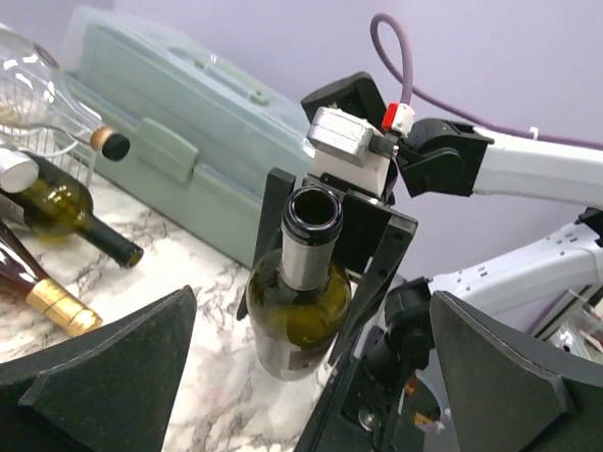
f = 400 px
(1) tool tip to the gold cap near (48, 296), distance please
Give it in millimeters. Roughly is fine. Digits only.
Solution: 339
